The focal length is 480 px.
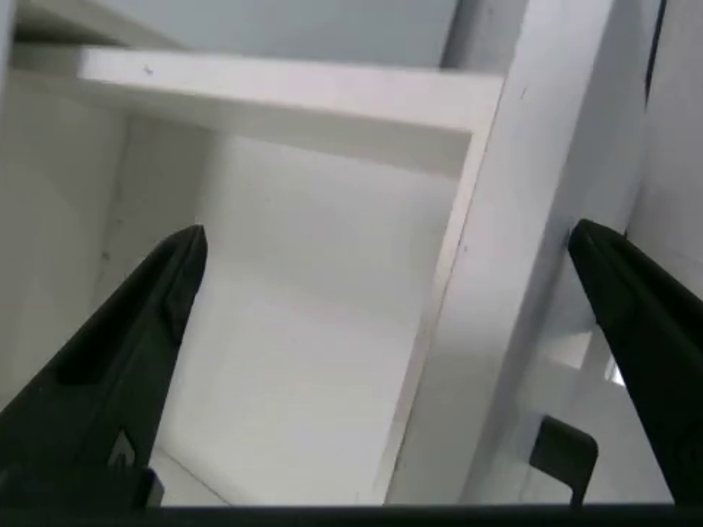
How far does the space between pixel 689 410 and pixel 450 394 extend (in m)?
0.052

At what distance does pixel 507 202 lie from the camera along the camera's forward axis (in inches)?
4.57

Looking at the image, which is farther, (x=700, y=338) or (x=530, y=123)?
(x=530, y=123)

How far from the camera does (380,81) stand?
0.149 m

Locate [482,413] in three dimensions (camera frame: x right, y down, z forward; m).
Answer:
(0.033, 0.037, 0.119)

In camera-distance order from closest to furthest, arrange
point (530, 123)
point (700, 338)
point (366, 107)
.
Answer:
1. point (700, 338)
2. point (530, 123)
3. point (366, 107)

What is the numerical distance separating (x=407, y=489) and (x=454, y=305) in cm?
5.1

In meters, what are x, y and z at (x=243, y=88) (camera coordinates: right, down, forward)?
(-0.039, -0.064, 0.176)

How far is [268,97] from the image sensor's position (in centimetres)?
17.0

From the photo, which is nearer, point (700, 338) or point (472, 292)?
point (700, 338)

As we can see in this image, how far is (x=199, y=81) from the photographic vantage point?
190mm

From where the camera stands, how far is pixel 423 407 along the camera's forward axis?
0.125 metres

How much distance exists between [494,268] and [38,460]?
0.319ft

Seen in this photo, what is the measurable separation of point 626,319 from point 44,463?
11.1 centimetres

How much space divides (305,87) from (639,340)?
4.91 inches

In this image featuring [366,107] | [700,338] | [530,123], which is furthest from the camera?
[366,107]

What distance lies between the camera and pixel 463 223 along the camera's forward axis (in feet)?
0.398

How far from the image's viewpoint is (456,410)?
121mm

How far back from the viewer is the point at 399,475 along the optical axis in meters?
0.128

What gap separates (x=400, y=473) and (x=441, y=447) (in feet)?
0.046

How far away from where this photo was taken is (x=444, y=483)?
0.123m

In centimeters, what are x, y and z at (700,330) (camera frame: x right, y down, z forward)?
(6.7, 1.3, 9.0)
